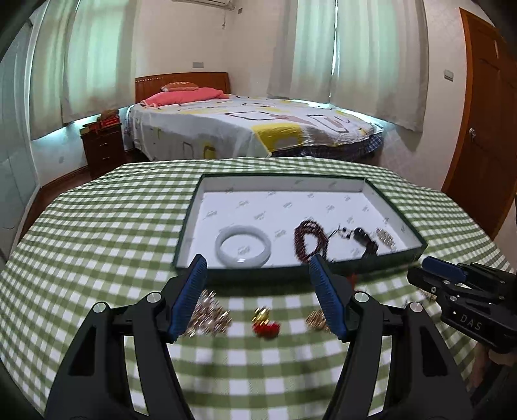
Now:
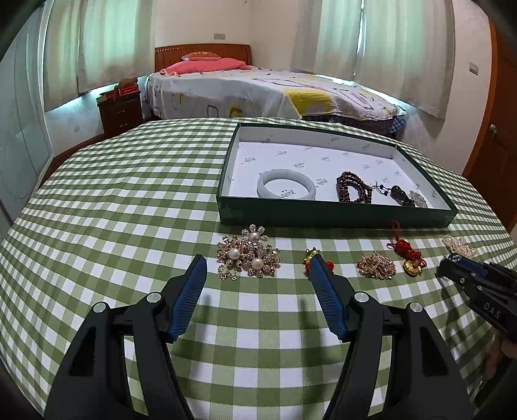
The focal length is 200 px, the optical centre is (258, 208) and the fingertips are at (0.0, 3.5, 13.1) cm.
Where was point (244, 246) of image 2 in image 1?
[198, 309]
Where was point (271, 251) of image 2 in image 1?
[223, 312]
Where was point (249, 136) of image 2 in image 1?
[213, 187]
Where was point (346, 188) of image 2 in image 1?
[303, 240]
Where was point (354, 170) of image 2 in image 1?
[316, 216]
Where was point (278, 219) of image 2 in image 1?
[233, 279]
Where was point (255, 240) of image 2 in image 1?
[207, 304]
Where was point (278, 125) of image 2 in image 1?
[240, 173]
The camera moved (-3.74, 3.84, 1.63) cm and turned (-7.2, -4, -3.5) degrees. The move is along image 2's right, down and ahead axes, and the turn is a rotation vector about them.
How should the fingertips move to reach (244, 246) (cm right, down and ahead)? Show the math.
Match in image 1: (198, 309)
Lens distortion: too large to triangulate
Depth ≈ 15.8 cm
Right of the camera = (x - centre x) * depth / focal length = (244 - 258) * 15.8 / 200 = -1.1 cm
Down from the camera = (y - centre y) * depth / focal length = (246 - 208) * 15.8 / 200 = 3.0 cm
Offset = (right, down, depth) - fingertips = (-1.1, 3.0, 15.8) - (0.0, 3.5, 13.1) = (-1.1, -0.5, 2.7) cm
Between the fingers? no
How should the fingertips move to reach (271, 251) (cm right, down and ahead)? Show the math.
Match in image 1: (223, 312)
Lens distortion: too large to triangulate
Depth ≈ 16.2 cm
Right of the camera = (x - centre x) * depth / focal length = (271 - 258) * 16.2 / 200 = 1.1 cm
Down from the camera = (y - centre y) * depth / focal length = (251 - 208) * 16.2 / 200 = 3.5 cm
Offset = (right, down, depth) - fingertips = (1.1, 3.5, 16.2) - (0.0, 3.5, 13.1) = (1.1, 0.0, 3.1) cm
Between the fingers? no
